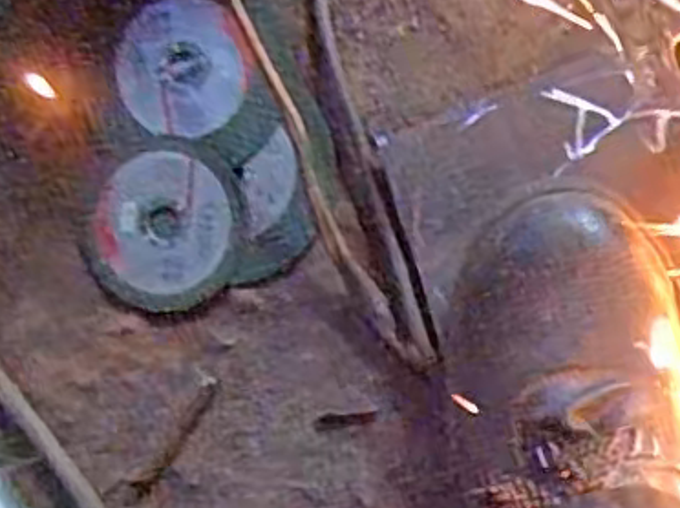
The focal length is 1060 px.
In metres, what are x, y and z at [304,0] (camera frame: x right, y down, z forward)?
(-0.016, -0.120, 0.522)

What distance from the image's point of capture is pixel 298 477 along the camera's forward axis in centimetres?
50.7

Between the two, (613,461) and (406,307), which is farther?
(406,307)

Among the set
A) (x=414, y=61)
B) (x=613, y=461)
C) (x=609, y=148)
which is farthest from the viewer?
(x=414, y=61)

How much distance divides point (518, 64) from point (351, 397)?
0.173 metres

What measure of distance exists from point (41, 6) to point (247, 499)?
10.35 inches

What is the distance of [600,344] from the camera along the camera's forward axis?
404mm

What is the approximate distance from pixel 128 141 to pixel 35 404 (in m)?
0.140

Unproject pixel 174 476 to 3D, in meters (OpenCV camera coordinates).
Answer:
(-0.082, 0.110, 0.523)

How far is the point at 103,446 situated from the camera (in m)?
0.531

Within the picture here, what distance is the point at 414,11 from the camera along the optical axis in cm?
51.2

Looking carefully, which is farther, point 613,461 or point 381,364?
point 381,364

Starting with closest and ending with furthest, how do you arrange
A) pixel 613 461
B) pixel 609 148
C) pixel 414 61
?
pixel 613 461
pixel 609 148
pixel 414 61

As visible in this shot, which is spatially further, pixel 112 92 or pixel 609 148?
pixel 112 92

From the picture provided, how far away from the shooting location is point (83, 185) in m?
0.544

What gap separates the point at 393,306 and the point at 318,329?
0.040 m

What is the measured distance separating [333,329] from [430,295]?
5.2cm

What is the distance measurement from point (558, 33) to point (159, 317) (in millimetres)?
232

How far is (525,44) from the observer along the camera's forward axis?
0.492 meters

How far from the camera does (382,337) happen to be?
0.493 metres

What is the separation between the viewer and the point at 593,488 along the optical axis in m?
0.379

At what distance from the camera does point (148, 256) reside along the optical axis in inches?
20.78

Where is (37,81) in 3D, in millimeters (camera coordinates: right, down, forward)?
(-148, -84, 547)
